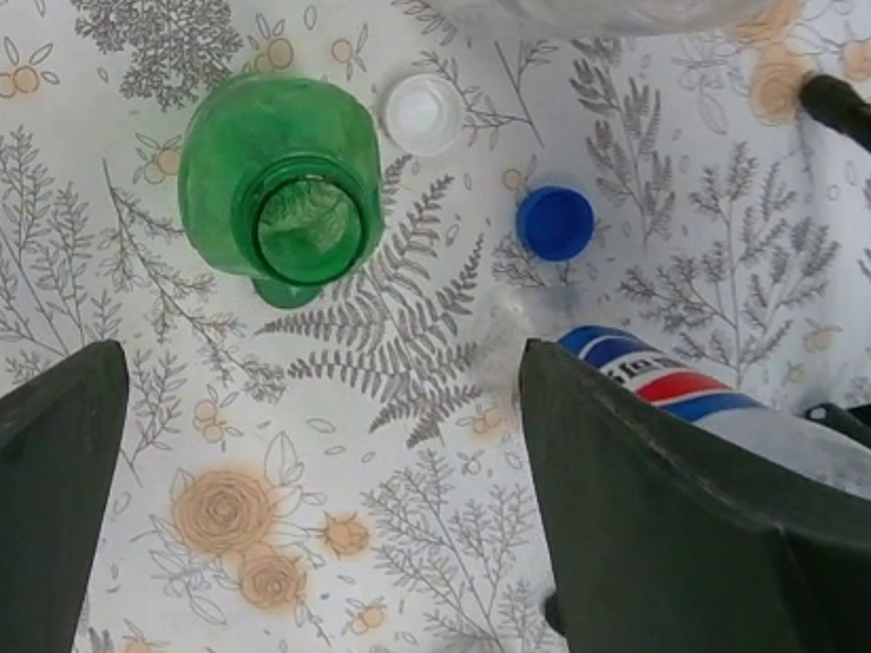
1. If this photo were turned upside down, would the green bottle at [280, 165] show up to the right or left of the white cap at [421, 108]?
right
2. If this photo were mirrored horizontally, on which side of the blue cap at [557, 220] would the gripper appear, right or left?
right
3. Would it be correct to say the white cap at [421, 108] sits farther from the lens than the green bottle at [280, 165]?
yes
4. If the picture were mirrored top-to-bottom, would the white cap at [421, 108] then sit nearer the top edge than the blue cap at [557, 220]?
no
5. If a flash went off at the camera, which object would its light reach first, the green bottle at [280, 165] or the blue cap at [557, 220]?
the green bottle
6. In a horizontally flipped copy of this photo, which side of the green bottle at [280, 165] would the white cap at [421, 108] be on: left or right?
left
